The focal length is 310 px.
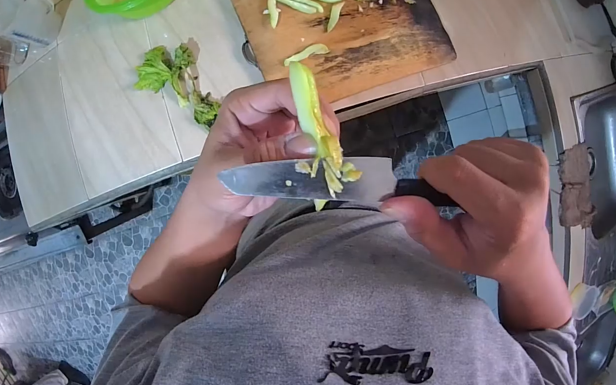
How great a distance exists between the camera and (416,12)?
504 millimetres

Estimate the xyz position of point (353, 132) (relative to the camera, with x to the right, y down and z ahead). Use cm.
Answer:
(21.0, -27.5, 138.1)

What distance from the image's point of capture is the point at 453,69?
0.54 m

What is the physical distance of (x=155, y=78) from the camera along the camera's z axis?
0.50 meters

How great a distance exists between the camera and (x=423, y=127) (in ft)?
4.61

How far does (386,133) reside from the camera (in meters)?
1.42

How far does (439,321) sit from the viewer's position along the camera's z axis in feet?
0.63

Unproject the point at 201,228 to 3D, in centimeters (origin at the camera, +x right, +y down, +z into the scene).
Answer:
(-8.7, 3.0, 23.8)

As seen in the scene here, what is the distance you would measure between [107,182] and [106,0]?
0.40m

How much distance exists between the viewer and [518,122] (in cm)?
135.7

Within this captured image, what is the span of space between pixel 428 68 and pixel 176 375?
607 mm

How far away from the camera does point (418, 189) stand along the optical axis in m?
0.16

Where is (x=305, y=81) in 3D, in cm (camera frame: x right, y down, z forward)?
(-0.1, -5.4, 14.3)

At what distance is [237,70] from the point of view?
521 millimetres

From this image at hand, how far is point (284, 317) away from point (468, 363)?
0.437 feet
